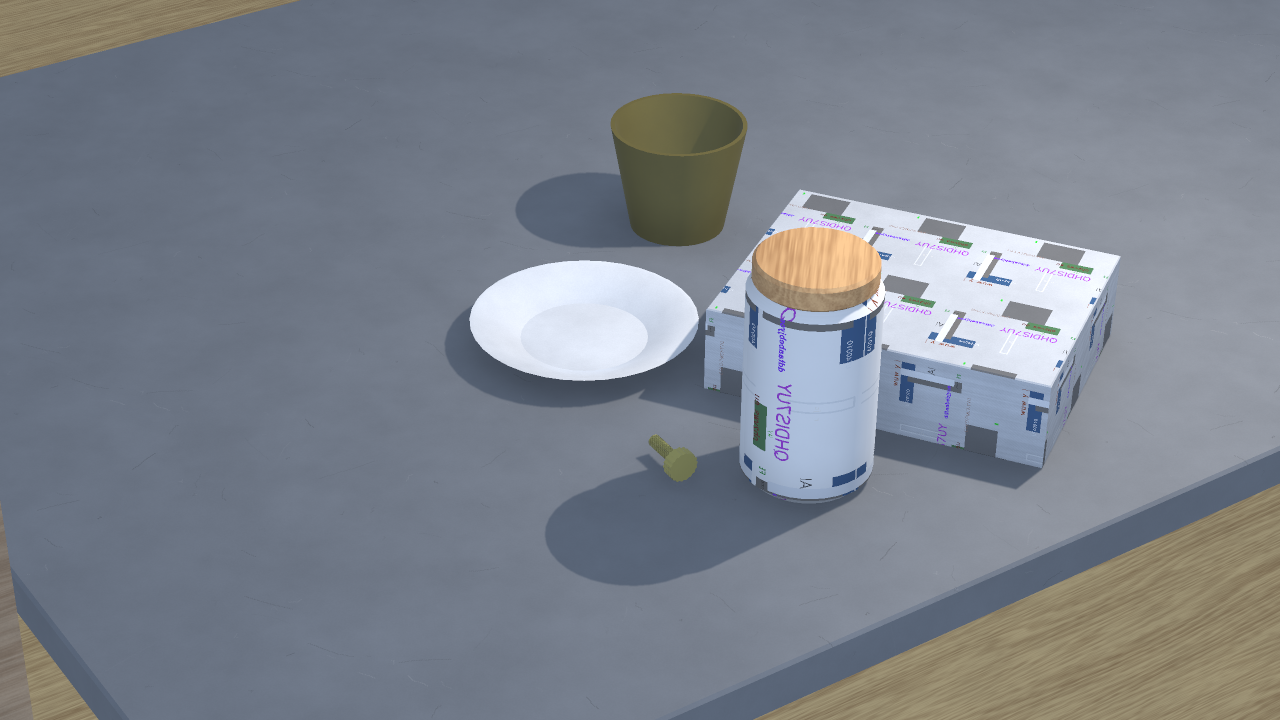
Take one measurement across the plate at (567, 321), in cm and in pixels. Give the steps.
Physical size ~ 14.4 cm
Edges: (470, 321), (698, 321)
Apparent size = 698 - 470 = 228 px
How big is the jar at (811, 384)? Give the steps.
Physical size ~ 15.8 cm
Edges: (807, 502), (817, 227)
Apparent size = sqrt((817 - 807)**2 + (502 - 227)**2) = 275 px
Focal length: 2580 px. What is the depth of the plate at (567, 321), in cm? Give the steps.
Depth = focal length * physical size / apparent size = 2580 * 14.4 / 228 = 162.9 cm
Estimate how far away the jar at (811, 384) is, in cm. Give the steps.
Depth = focal length * physical size / apparent size = 2580 * 15.8 / 275 = 148.2 cm
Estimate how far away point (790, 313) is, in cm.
141.9
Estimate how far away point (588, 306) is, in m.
1.662
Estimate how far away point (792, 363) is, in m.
1.432
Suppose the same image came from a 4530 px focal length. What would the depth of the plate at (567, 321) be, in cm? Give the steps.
Depth = focal length * physical size / apparent size = 4530 * 14.4 / 228 = 286.1 cm
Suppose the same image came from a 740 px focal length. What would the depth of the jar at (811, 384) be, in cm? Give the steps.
Depth = focal length * physical size / apparent size = 740 * 15.8 / 275 = 42.5 cm
